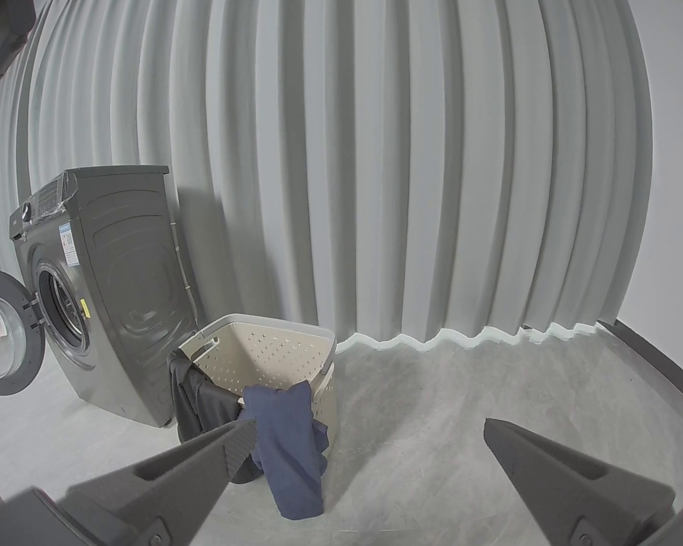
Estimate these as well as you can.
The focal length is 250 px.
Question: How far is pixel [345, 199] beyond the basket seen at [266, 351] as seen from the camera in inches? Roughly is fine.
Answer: 9 in.

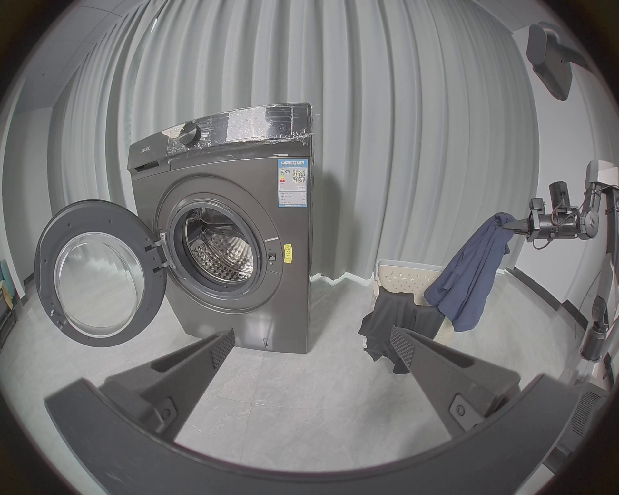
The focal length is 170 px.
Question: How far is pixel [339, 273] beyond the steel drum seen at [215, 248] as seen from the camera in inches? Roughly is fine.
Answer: 15 in.

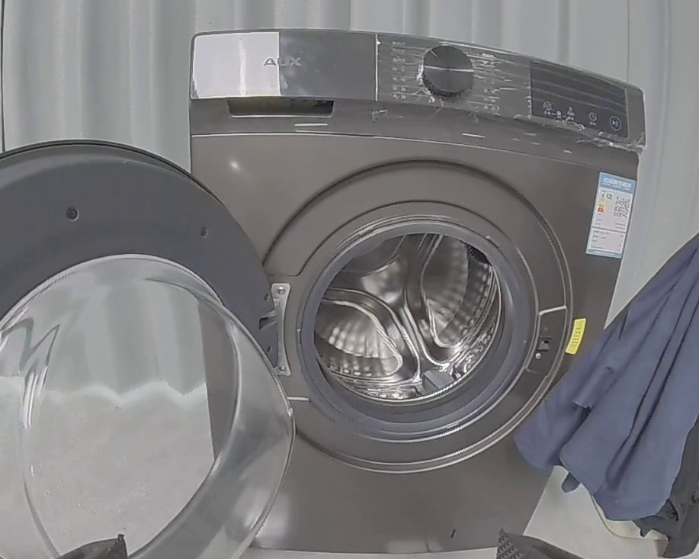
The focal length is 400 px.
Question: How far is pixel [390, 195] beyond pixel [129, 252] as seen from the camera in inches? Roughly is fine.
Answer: 9 in.

